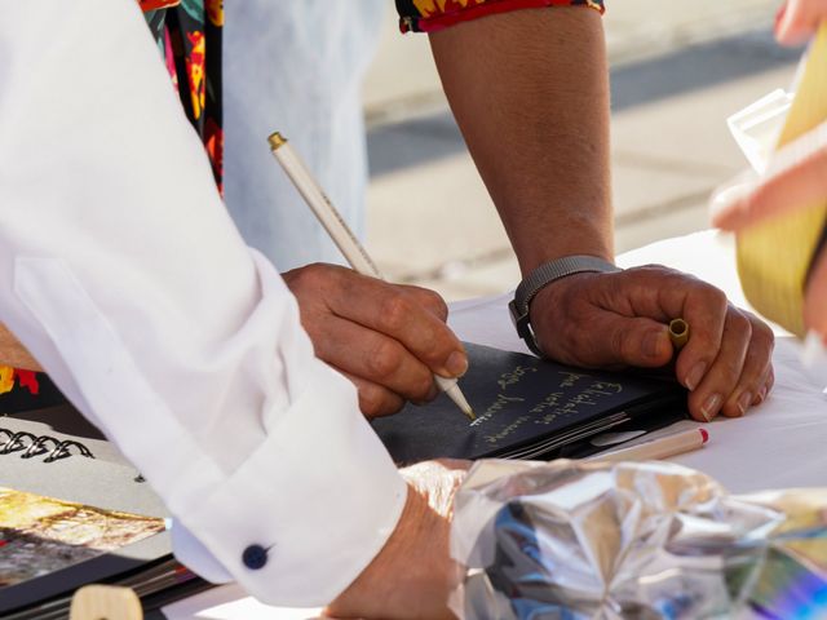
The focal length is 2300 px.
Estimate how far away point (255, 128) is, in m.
1.404
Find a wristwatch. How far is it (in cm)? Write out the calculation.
Pixel: (543, 282)
Endpoints: (513, 322), (595, 256)
Size in the image = sqrt((595 - 513)**2 + (322 - 256)**2) = 105 px
Actual size ~ 4.8 cm
Distance = focal length * actual size / size in the image = 2300 * 4.8 / 105 = 105.1 cm
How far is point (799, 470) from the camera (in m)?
0.877
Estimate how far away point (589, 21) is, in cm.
116.4
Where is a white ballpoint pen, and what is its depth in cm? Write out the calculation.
Pixel: (343, 235)
Endpoints: (273, 134), (472, 419)
Size in the image = sqrt((472 - 273)**2 + (419 - 134)**2) = 348 px
Actual size ~ 14.3 cm
Distance = focal length * actual size / size in the image = 2300 * 14.3 / 348 = 94.5 cm
